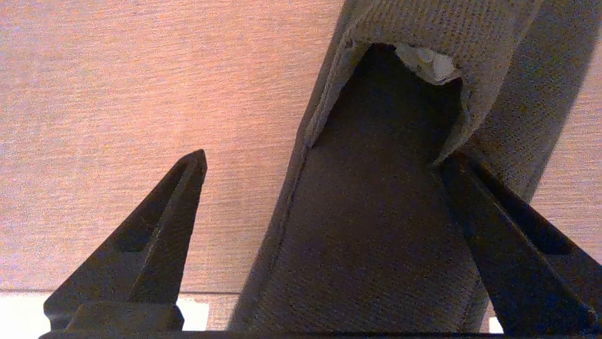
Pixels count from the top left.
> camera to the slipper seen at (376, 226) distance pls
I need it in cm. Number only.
10.8
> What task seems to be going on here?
Picking up a slipper
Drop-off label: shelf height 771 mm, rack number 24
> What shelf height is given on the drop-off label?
The label gives a shelf height of 771 mm.
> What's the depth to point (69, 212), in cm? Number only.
17.1
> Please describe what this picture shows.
A dark fabric item that looks like a slipper lies on a light brown wooden surface, with dark gripper fingers reaching in on either side of it.
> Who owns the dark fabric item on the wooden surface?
The photo doesn't show who owns it, so I can't tell.
